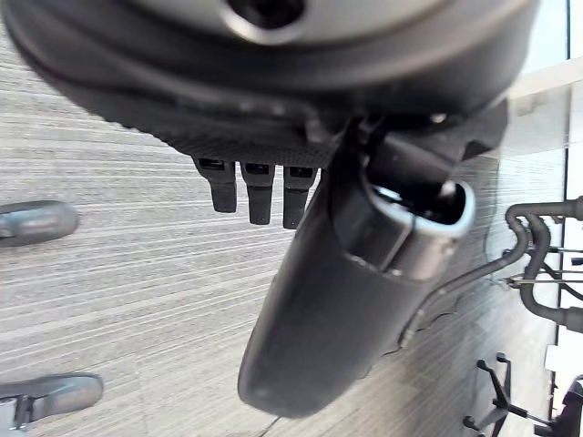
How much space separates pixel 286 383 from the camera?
0.232ft

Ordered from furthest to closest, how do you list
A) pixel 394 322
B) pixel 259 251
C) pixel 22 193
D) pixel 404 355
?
1. pixel 404 355
2. pixel 259 251
3. pixel 22 193
4. pixel 394 322

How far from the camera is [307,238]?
60 mm

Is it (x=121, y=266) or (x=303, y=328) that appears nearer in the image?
(x=303, y=328)

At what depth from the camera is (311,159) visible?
0.08 meters

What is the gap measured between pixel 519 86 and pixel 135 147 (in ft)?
3.26

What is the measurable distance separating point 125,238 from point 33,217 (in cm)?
13.7

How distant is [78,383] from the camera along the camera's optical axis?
497 mm

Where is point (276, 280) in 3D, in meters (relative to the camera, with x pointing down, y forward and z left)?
(0.013, 0.069, 0.007)

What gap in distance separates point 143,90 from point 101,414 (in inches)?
27.90

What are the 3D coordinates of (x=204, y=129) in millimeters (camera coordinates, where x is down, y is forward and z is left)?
(-22, 61, 22)

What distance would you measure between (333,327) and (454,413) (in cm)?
182.8

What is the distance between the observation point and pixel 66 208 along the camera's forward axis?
1.603 ft

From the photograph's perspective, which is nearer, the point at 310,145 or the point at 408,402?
the point at 310,145

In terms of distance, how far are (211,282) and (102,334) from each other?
0.22 m

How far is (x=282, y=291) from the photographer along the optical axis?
0.213ft

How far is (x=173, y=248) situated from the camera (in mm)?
596

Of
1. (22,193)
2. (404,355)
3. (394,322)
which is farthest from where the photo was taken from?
(404,355)

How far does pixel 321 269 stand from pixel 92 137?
633mm

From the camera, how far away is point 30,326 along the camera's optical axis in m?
0.47

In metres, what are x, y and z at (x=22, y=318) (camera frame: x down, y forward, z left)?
(0.151, 0.463, 0.475)

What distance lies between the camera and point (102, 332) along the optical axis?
527 mm
